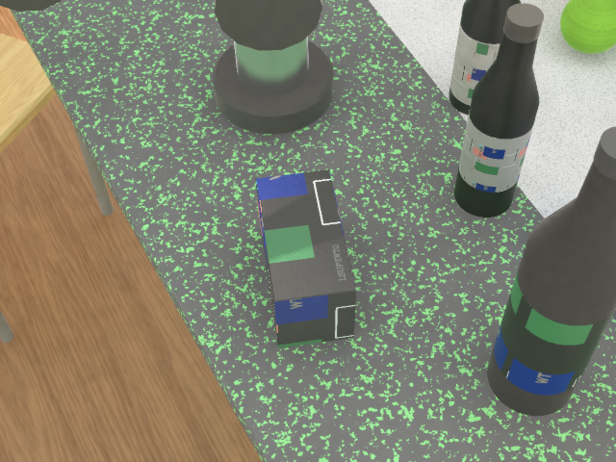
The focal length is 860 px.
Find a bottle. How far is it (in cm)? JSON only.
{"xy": [500, 118], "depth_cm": 76.4}
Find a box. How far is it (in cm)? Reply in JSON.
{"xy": [305, 259], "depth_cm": 74.8}
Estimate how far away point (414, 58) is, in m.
1.02
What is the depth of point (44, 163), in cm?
215.0
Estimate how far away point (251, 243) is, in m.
0.86
